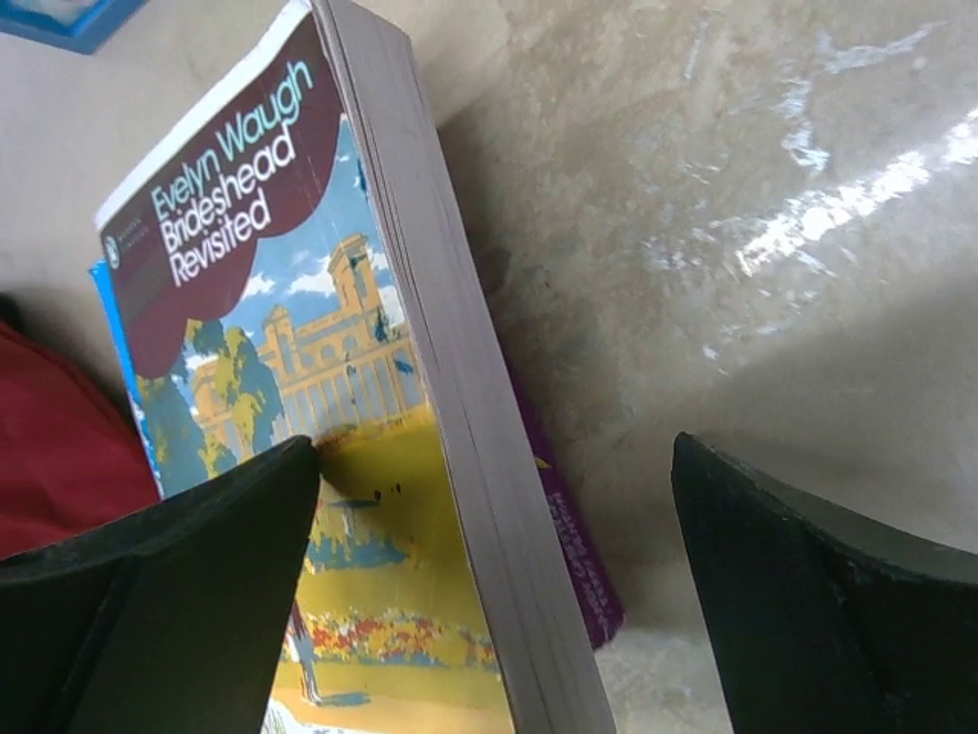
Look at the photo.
Fingertips to the book located at (294, 283): how far? Answer in a sentence. The straight-line distance between the gripper tips and the book located at (294, 283) is 6 cm.
How far forward, along the gripper's axis, is the red bag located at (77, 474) from the tips of the jaws? Answer in a sentence. Along the gripper's pointing direction, the red bag lies ahead of the fingertips by 6 cm.
Figure out whether the red bag lies left or right of the hand. Answer in a sentence. Relative to the end effector, the red bag falls on the left.
